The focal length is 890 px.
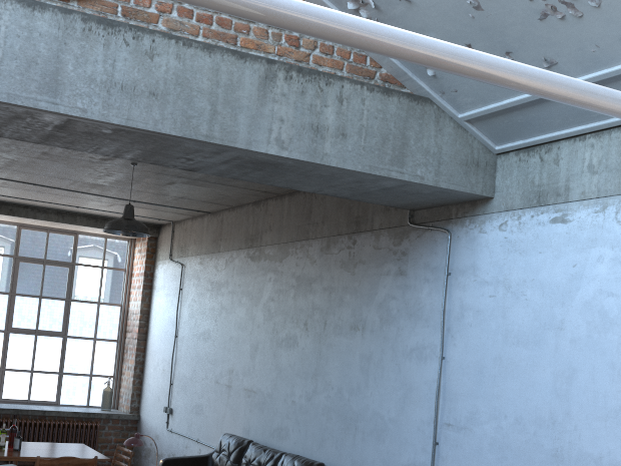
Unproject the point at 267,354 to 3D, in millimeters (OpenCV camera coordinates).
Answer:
(-494, 1405, 10244)

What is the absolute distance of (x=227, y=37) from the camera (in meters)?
6.19

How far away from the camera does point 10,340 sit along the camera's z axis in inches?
549

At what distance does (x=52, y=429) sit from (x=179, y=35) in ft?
29.1

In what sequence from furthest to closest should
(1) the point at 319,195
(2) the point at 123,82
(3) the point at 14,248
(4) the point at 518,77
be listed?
(3) the point at 14,248 > (1) the point at 319,195 > (2) the point at 123,82 > (4) the point at 518,77

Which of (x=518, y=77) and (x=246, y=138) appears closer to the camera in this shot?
(x=518, y=77)

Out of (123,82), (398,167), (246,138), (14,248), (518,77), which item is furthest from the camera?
(14,248)

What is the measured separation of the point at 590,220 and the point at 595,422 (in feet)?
4.45

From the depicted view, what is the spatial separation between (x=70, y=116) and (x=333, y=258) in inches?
164

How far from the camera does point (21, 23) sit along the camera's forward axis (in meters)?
5.42

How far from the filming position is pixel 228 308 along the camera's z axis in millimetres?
11433

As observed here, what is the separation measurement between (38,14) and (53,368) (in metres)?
9.78

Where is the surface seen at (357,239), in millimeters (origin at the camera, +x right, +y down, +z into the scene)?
(460, 61, 8840)

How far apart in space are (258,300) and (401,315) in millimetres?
3042

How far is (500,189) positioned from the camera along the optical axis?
7032mm

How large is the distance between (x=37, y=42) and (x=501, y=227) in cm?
368

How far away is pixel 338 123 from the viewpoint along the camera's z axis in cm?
645

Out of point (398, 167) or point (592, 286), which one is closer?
point (592, 286)

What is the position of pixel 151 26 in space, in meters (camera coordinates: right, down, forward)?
(-1.06, -1.37, 5.93)

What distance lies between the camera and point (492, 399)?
22.2 ft

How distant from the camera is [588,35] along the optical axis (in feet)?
17.8

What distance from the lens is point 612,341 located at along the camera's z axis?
5.83m

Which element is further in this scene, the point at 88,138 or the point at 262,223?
the point at 262,223
